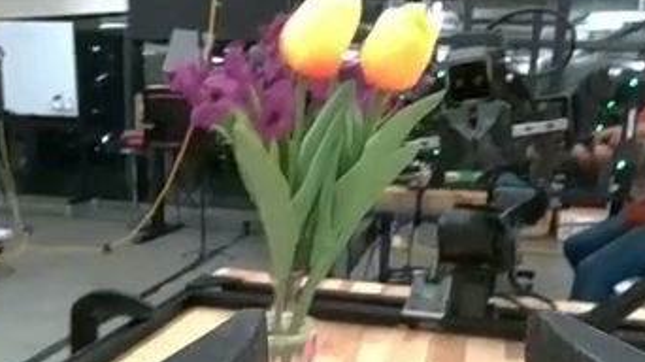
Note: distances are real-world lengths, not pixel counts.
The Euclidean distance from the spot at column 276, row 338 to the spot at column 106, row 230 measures 500 cm.
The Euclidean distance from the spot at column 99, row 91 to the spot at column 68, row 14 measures 67 cm.
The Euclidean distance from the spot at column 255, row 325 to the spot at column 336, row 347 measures 61 cm.
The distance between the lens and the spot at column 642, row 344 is 68 cm.
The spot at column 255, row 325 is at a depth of 10 cm.
